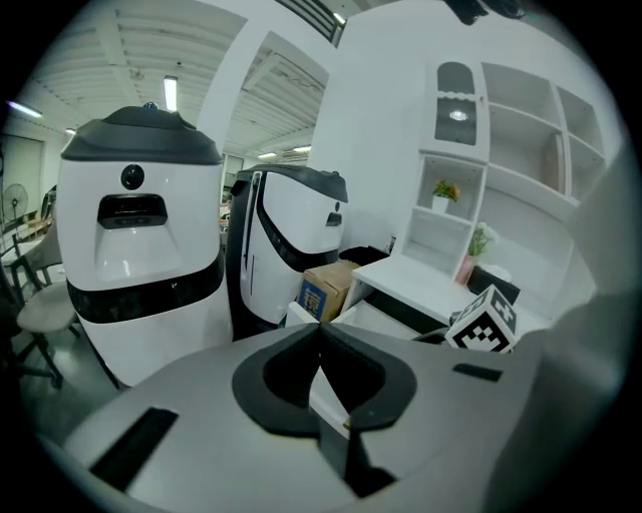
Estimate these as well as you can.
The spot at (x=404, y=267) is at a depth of 55 cm.
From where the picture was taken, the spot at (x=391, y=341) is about 7 cm away.
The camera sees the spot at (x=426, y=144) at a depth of 48 cm.
